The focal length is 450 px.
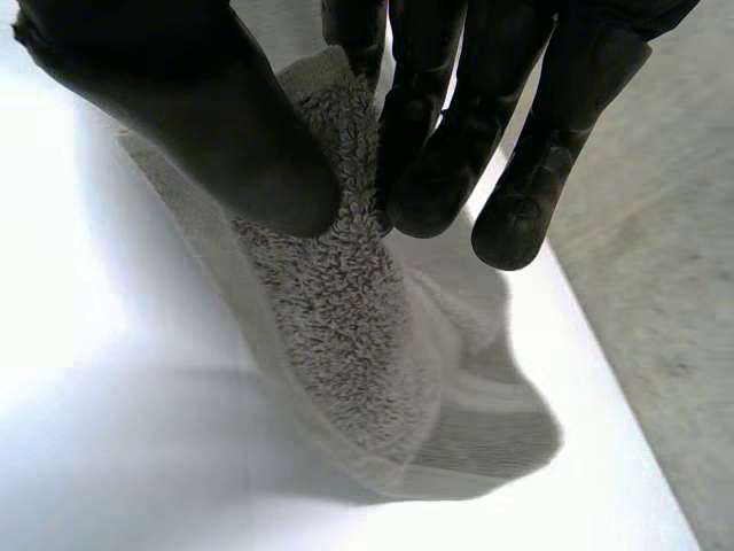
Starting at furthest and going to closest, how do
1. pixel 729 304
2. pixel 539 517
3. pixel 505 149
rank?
1. pixel 505 149
2. pixel 729 304
3. pixel 539 517

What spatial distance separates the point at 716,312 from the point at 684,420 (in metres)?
0.14

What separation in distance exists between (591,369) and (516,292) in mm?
141

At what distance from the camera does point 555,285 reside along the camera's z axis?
2.077 feet

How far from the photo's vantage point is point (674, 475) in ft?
1.76

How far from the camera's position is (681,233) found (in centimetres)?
57.0

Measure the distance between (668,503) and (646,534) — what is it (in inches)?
3.26

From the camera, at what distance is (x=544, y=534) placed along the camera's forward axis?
1.212 ft

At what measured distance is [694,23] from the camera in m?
0.59

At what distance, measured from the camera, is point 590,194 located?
26.25 inches

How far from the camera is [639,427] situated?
22.35 inches

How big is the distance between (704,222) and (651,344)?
6.50 inches

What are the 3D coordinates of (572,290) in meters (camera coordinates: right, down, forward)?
(0.308, 0.028, 0.661)

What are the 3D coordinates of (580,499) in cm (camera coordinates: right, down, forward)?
(20.6, 21.5, 42.2)

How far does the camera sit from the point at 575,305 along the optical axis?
0.64 metres

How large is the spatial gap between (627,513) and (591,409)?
108 mm

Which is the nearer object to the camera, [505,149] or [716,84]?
[716,84]

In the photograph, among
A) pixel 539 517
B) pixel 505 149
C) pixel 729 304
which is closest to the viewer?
pixel 539 517

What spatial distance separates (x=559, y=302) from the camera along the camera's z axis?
0.61m

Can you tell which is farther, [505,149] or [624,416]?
[505,149]

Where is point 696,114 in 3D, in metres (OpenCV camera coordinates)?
(0.430, -0.203, 0.576)

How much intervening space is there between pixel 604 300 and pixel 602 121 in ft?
0.88
